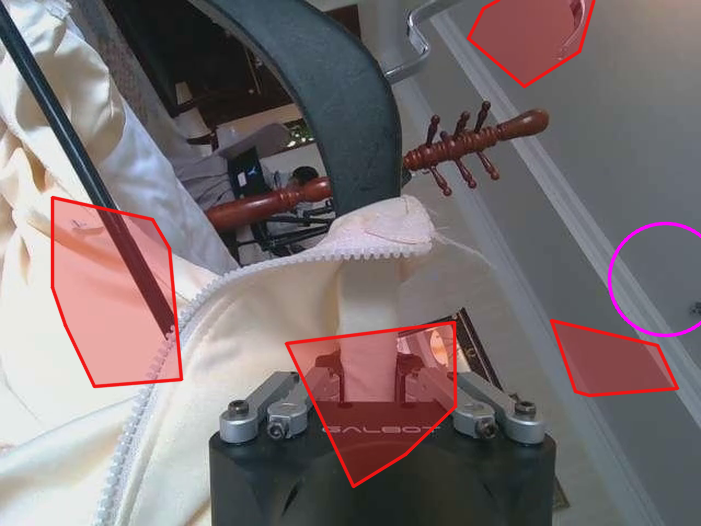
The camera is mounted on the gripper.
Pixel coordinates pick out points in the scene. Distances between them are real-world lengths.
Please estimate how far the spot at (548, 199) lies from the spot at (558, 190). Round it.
0.1 meters
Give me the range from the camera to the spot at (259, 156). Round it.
3.1 meters
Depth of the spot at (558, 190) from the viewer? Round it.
3.0 meters
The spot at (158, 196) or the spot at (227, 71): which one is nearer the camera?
the spot at (158, 196)
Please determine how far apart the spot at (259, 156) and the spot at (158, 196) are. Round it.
2.4 meters
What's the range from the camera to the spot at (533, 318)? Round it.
3.6 meters
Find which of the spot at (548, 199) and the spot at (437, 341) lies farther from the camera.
the spot at (437, 341)
